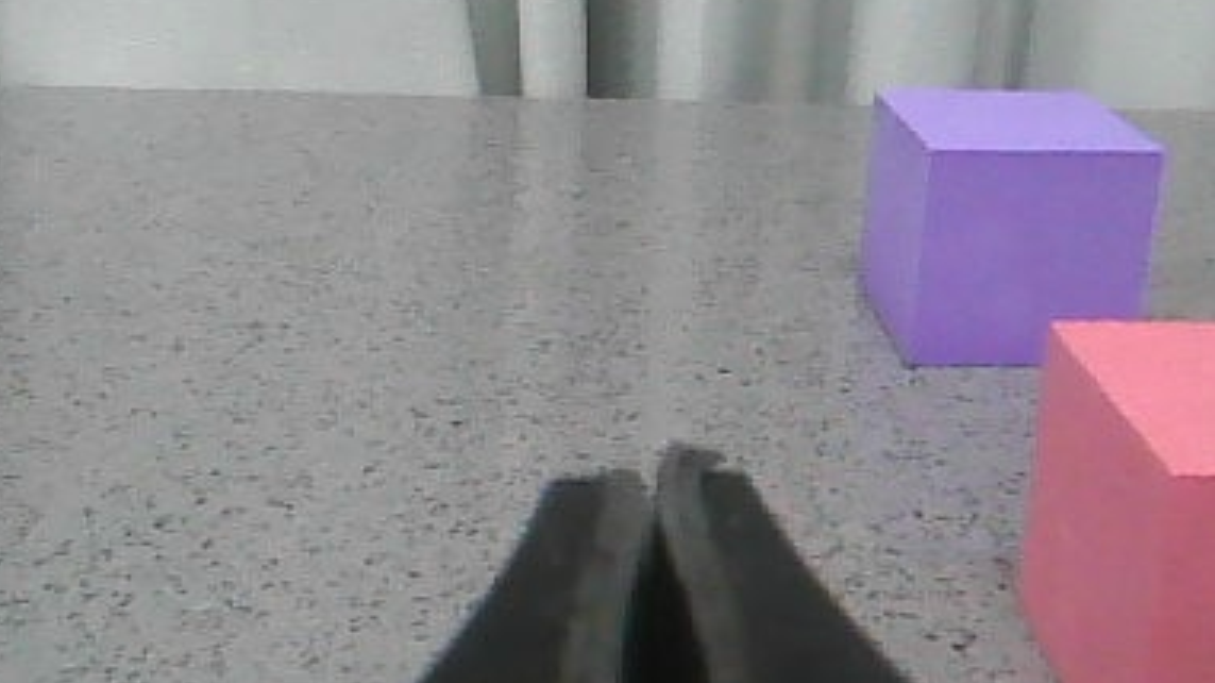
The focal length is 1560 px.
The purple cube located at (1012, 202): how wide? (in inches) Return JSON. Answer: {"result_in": 3}
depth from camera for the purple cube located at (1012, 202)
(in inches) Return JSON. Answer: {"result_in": 16}
